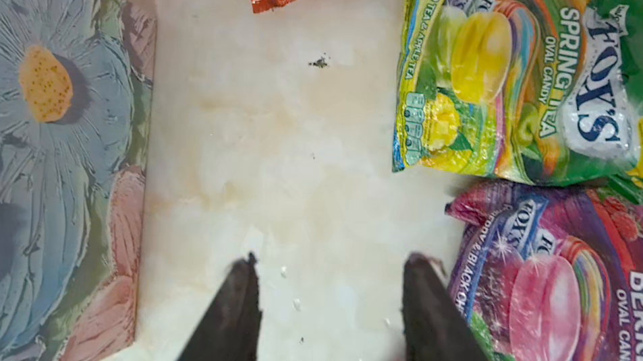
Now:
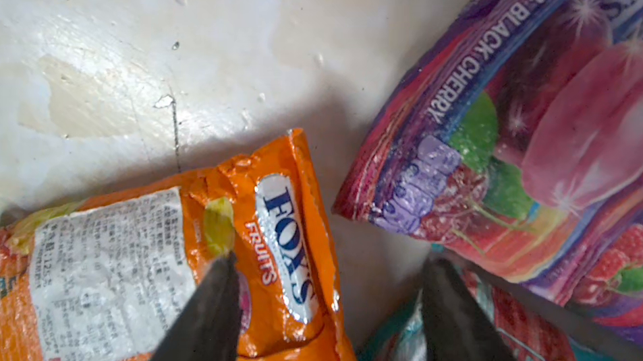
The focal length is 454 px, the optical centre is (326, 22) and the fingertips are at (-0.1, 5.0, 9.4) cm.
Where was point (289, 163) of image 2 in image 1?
out of view
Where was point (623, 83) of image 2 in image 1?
[539, 281]
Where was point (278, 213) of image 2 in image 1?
out of view
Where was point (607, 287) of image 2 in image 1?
out of view
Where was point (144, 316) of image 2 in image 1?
out of view
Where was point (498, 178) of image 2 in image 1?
out of view
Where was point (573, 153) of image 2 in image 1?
[535, 333]
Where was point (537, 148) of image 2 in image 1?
[515, 337]
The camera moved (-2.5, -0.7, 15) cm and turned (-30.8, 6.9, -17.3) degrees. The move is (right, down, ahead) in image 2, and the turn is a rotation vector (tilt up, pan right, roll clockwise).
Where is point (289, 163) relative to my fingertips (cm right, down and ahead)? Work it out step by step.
In image 1: out of view, so can't triangulate
Depth ≈ 15.3 cm
Right of the camera ≈ -1.2 cm
Down from the camera ≈ 4.5 cm
From the fingertips = (right, down, depth) - fingertips = (-1.2, 4.5, 15.3) - (-0.1, 5.0, 9.4) = (-1.1, -0.5, 5.9) cm
Between the fingers? no
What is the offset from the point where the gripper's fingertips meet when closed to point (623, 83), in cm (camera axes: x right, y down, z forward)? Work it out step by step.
In image 1: (539, 281)
Lens distortion: small
Corrected for the turn = (539, 281) rotated by (30.8, -6.9, 17.3) degrees = (412, 45)
Parallax in x = 412 - 623 = -211 px
Pixels from centre = 412 - 326 = 86 px
Depth = (focal length * move right - pixels from centre * move ahead) / parallax = (454 * (-2.5) - 86 * 15) / (-211) = (-1135 - 1290) / (-211) = -2425 / (-211) = 11.5 cm
Right of the camera = (x - centre x) * depth / focal length = (623 - 326) * 11.5 / 454 = 7.5 cm
Down from the camera = (y - centre y) * depth / focal length = (83 - 22) * 11.5 / 454 = 1.5 cm
From the fingertips = (right, down, depth) - fingertips = (7.5, 1.5, 11.5) - (-0.1, 5.0, 9.4) = (7.6, -3.5, 2.1) cm
Between the fingers? no
